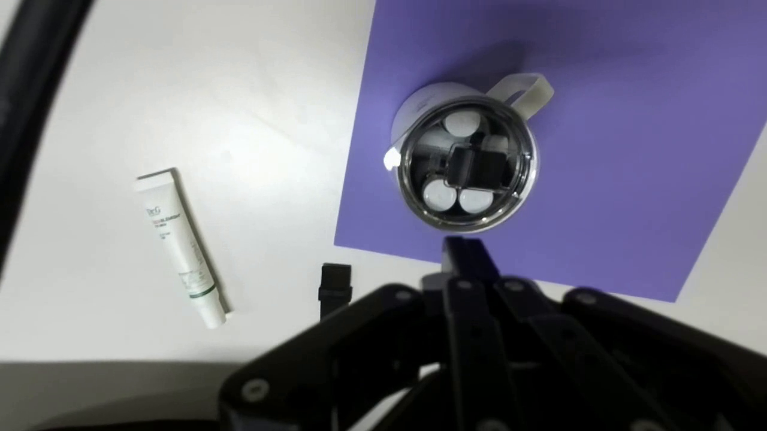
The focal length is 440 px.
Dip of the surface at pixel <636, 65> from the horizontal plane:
0 deg
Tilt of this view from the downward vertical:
22 deg
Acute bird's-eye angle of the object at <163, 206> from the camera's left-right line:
70 deg
